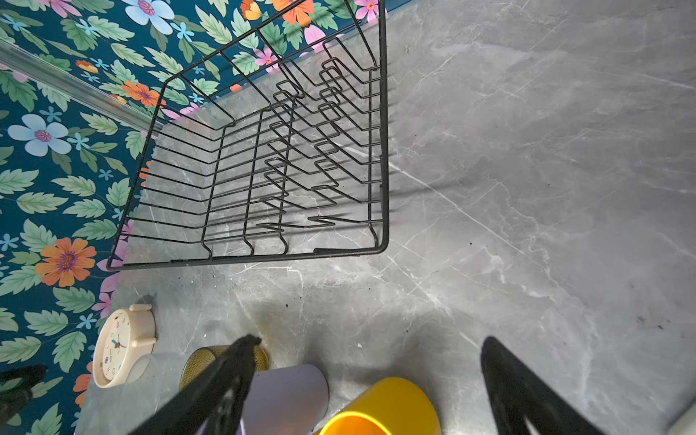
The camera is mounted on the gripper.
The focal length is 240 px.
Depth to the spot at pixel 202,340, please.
~40 centimeters.
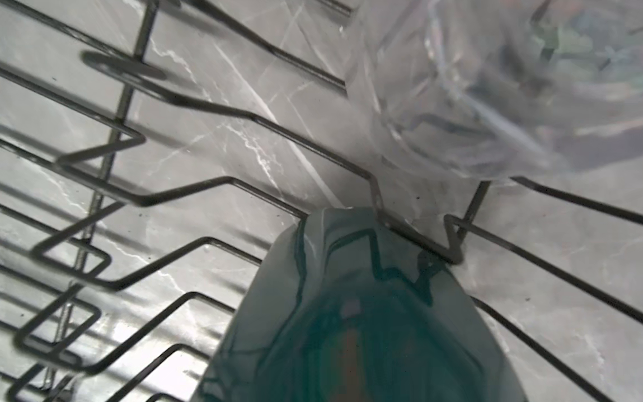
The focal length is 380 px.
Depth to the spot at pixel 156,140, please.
~18 centimeters.
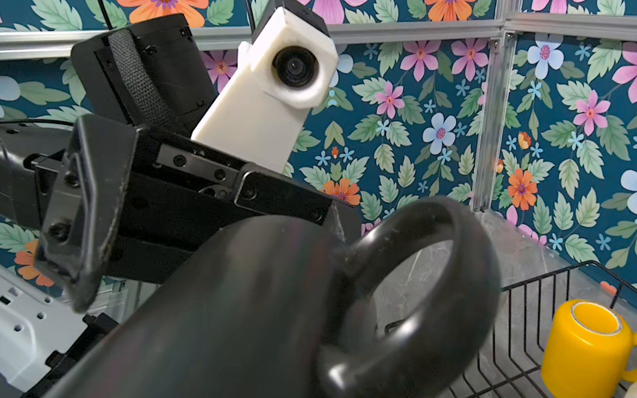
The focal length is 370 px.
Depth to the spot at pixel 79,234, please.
~17 centimeters.
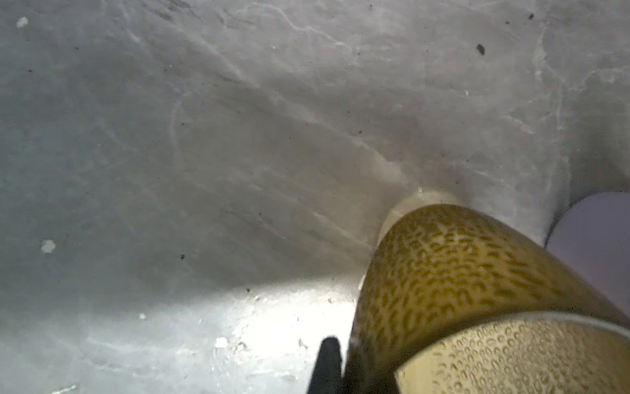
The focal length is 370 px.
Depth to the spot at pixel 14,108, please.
~14 centimeters.
